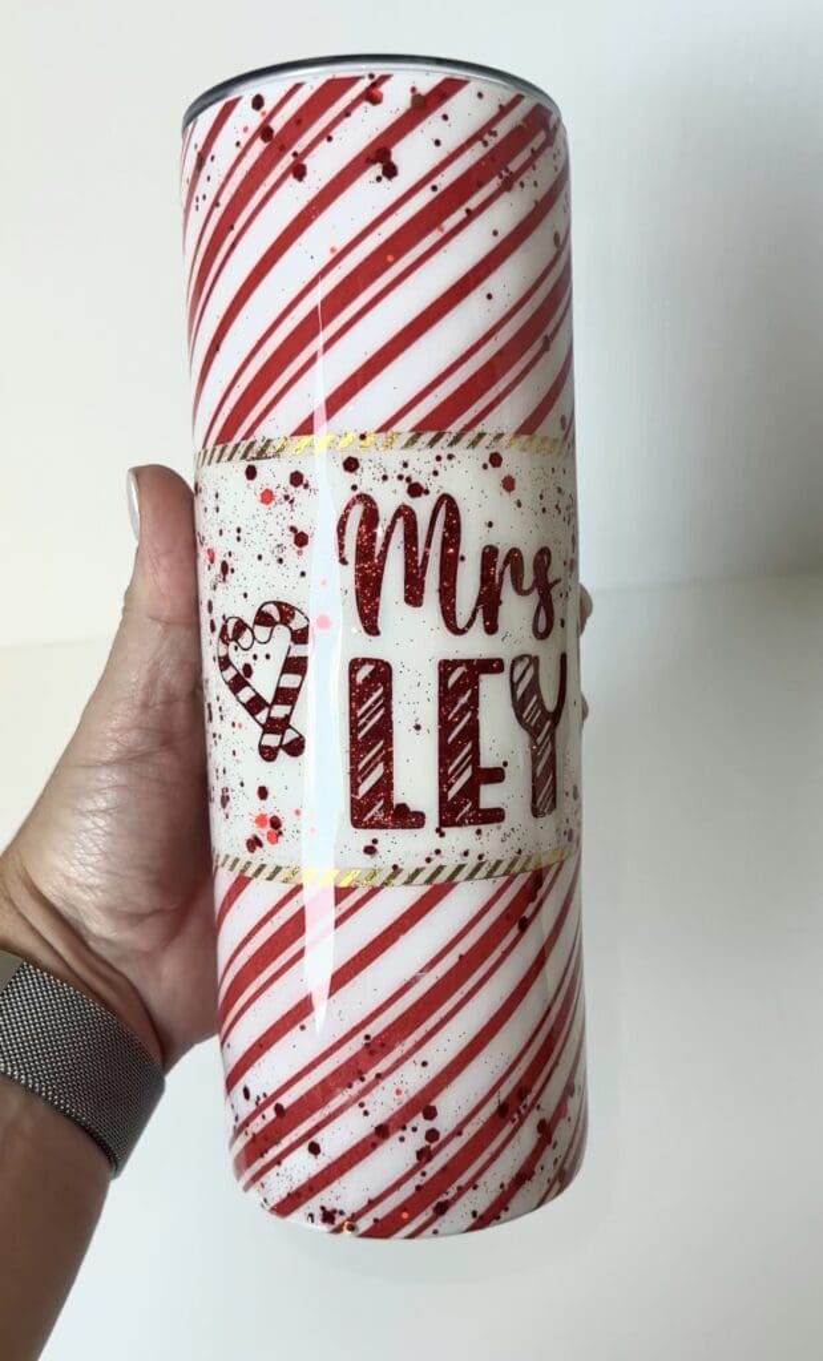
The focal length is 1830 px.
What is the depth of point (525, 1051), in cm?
34.7
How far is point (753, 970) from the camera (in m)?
0.450
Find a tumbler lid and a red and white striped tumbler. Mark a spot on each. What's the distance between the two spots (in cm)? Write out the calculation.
Tumbler lid: pixel (366, 67), depth ≈ 32.5 cm
Red and white striped tumbler: pixel (387, 637), depth ≈ 33.4 cm
Difference in the image plane ≈ 10.1 cm
Depth difference = 33.4 - 32.5 = 0.9 cm
Total distance = √(difference in the image plane² + depth difference²) = √(10.1² + 0.9²) = 10.1 cm
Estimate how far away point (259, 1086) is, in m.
0.351
